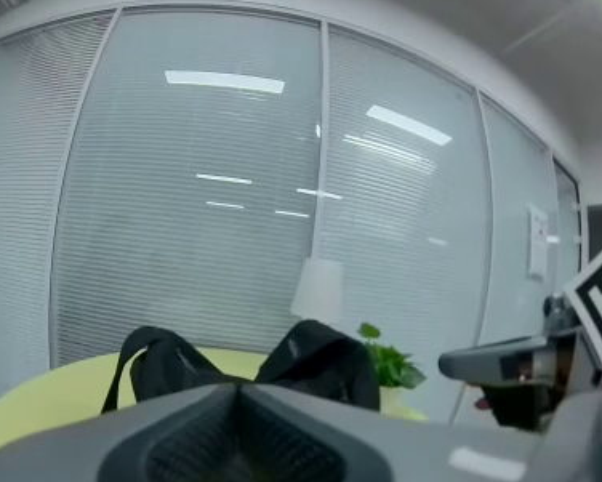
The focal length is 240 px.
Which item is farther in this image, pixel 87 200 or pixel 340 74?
pixel 340 74

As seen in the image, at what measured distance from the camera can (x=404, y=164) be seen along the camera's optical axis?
1197mm

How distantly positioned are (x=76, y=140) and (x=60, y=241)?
463 mm

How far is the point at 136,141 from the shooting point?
2.672ft

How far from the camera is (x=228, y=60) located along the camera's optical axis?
977 mm

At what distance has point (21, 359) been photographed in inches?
21.08

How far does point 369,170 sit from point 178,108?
2.887 ft

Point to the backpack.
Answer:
(327,362)

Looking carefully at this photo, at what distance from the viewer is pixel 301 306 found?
0.69 meters

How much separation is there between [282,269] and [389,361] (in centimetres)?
52.6

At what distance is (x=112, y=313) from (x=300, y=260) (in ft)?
2.59

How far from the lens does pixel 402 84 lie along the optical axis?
4.177 feet

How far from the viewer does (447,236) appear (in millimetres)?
1253

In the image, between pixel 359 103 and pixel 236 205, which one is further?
pixel 359 103

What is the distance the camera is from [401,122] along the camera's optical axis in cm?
122.5

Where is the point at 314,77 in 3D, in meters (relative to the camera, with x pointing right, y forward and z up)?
(0.102, 1.097, 0.785)

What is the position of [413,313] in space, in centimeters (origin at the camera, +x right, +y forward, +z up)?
(55.3, 114.7, -33.0)
